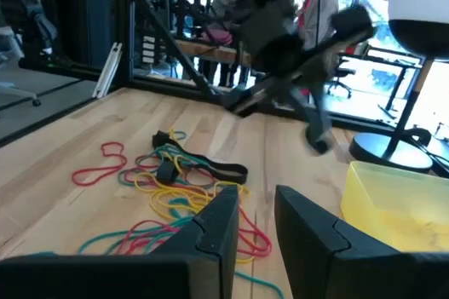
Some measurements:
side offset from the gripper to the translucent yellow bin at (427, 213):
right: 0.267 m
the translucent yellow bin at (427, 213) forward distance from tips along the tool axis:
0.247 m
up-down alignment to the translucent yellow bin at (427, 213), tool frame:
down: 0.168 m
